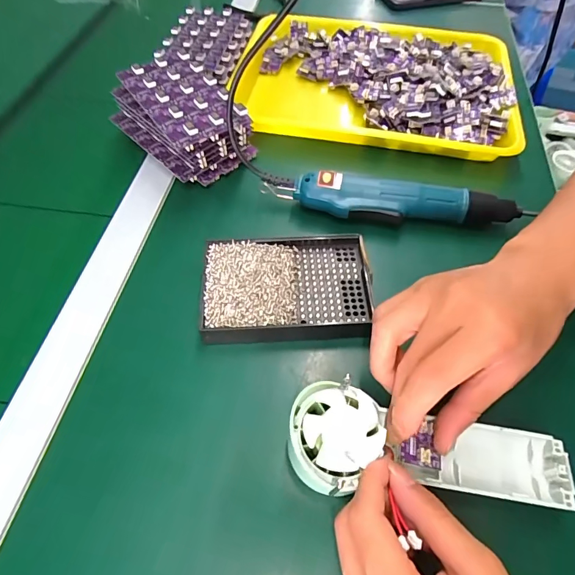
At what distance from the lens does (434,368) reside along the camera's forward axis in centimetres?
21.4

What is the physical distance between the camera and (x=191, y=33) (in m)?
0.507

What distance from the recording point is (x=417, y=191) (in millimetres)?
370

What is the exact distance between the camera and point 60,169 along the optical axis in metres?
0.904

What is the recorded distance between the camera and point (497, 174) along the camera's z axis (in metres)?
0.416

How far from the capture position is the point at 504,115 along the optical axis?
43.7 centimetres

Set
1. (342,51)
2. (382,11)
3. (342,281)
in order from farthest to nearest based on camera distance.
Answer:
(382,11) > (342,51) > (342,281)

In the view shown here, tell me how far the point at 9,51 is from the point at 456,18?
0.783 meters

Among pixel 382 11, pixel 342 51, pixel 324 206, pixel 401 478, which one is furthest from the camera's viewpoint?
pixel 382 11

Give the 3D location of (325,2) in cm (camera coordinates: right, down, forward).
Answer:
(6.2, -46.9, 65.6)

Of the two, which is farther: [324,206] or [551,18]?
[551,18]

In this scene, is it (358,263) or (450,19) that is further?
(450,19)

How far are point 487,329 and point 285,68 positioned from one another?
1.512 feet

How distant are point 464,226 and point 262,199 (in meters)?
0.202

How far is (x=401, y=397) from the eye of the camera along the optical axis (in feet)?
0.738

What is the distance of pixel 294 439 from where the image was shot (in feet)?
0.825

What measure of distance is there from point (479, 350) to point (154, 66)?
0.413 m

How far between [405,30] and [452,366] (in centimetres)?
52.2

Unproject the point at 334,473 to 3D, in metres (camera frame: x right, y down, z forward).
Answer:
(0.028, 0.111, 0.238)

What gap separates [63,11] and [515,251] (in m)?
0.835

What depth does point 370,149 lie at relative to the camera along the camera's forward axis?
455 mm

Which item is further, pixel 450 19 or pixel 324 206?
pixel 450 19

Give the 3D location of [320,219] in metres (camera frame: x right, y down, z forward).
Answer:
(0.033, -0.068, 0.396)
